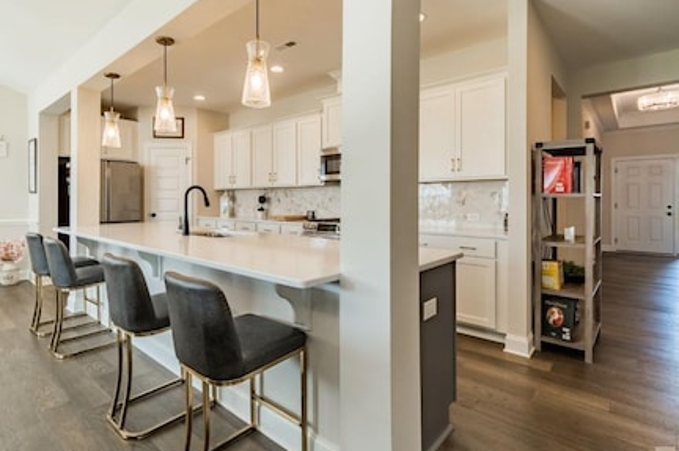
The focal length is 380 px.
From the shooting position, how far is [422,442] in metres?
1.71

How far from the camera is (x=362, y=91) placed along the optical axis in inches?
52.9

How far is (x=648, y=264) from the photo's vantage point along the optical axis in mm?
6807

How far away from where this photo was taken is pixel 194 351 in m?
1.40

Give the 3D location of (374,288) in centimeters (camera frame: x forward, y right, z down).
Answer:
(134, 11, 21)

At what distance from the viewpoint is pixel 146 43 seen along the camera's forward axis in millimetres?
2550

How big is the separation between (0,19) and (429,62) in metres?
4.11

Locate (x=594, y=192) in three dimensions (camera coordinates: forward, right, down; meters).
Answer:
(2.87, 1.83, -0.25)

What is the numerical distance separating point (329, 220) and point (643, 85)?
355 cm

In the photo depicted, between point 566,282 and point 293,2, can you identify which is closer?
point 293,2

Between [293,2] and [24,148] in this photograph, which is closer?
[293,2]

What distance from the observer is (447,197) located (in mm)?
3937

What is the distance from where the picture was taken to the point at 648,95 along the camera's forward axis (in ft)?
18.4

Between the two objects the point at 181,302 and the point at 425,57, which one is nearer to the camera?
the point at 181,302

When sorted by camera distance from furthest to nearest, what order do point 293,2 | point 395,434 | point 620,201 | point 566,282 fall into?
point 620,201 > point 566,282 > point 293,2 > point 395,434

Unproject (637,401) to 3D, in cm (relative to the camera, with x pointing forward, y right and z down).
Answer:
(231, 165, 97)

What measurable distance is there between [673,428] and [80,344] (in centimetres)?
378

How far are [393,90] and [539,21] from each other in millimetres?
2564

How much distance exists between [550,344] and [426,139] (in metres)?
1.98

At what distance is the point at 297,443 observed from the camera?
1.78 m

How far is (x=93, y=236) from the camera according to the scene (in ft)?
8.79

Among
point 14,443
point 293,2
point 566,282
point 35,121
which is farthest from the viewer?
point 35,121

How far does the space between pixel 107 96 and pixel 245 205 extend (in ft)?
8.12
